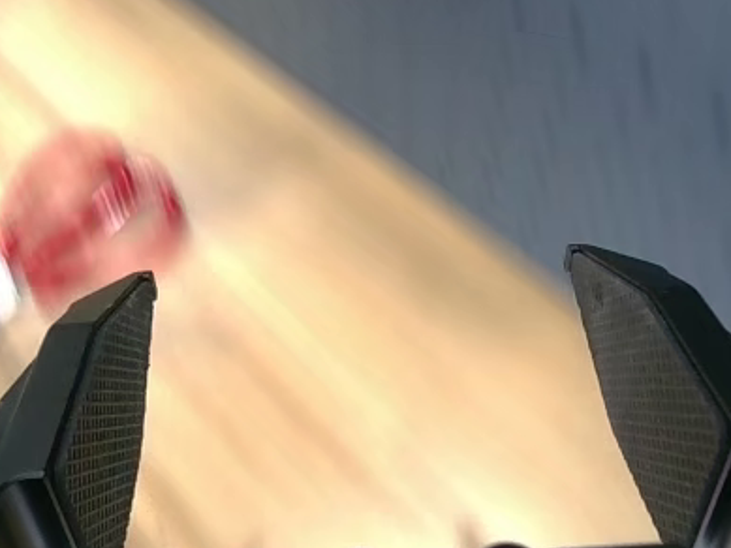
The z-distance from the camera to the point at <136, 181> is 40cm.
Measured from the camera, the point at <143, 184> is 40cm away.
The distance of the point at <728, 410> from the point at <143, 184> is about 36cm.
Measured from the camera, the point at <728, 410> is 8cm away.
When the point at <637, 530> and the point at <89, 222> are compared by camera distance, the farther is the point at <89, 222>.
Taking depth into account, the point at <55, 235> and the point at <637, 530> are 31cm apart.
